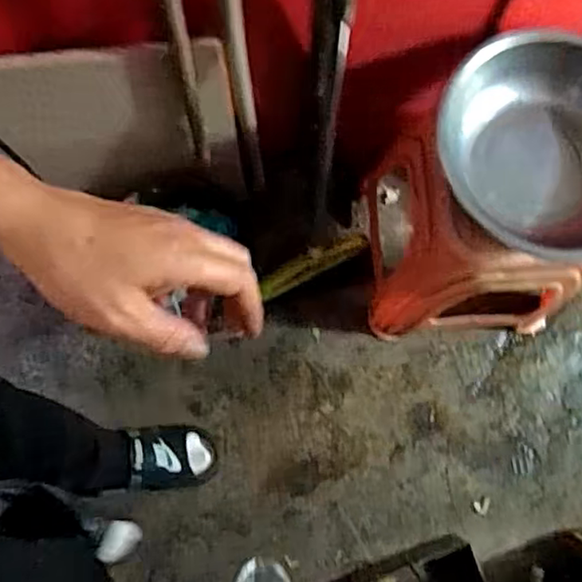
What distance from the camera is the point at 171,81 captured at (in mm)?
851

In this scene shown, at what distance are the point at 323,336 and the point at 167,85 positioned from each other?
0.64 metres

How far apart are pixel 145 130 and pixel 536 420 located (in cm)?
96.3

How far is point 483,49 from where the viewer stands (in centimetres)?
87.2

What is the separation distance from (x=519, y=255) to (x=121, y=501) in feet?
2.88

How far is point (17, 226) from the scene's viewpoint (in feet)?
1.09

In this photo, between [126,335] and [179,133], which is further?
[179,133]

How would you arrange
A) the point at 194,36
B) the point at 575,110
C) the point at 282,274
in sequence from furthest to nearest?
1. the point at 282,274
2. the point at 575,110
3. the point at 194,36

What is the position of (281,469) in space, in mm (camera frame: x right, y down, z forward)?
(-17, 357, 1298)

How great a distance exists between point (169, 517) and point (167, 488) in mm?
56

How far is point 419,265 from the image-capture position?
39.67 inches

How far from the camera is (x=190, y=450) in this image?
1.25 metres

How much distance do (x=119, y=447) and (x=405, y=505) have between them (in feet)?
1.85

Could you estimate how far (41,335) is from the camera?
1.34 m

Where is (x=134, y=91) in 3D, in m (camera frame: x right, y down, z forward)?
(-0.217, -0.278, 0.871)

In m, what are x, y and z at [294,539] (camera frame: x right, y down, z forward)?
(0.009, 0.480, 1.257)

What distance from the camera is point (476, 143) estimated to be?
0.89m

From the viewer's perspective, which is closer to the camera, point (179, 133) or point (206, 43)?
point (206, 43)

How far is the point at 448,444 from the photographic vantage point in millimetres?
1306

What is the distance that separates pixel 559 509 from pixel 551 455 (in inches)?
4.07

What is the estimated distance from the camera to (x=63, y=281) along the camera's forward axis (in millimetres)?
344

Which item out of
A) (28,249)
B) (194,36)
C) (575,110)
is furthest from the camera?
(575,110)

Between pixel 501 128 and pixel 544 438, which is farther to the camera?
pixel 544 438
